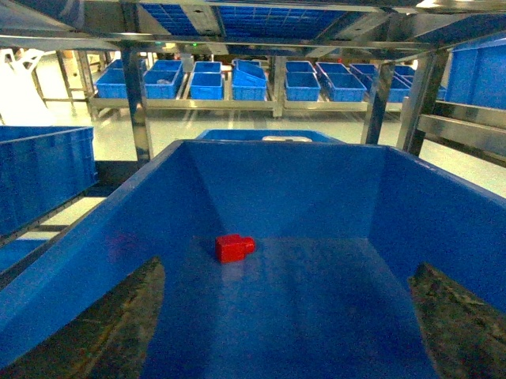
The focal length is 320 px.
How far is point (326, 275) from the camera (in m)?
0.46
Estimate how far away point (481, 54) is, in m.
0.81
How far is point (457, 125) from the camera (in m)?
0.71
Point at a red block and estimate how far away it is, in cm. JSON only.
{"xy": [235, 247], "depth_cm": 47.7}
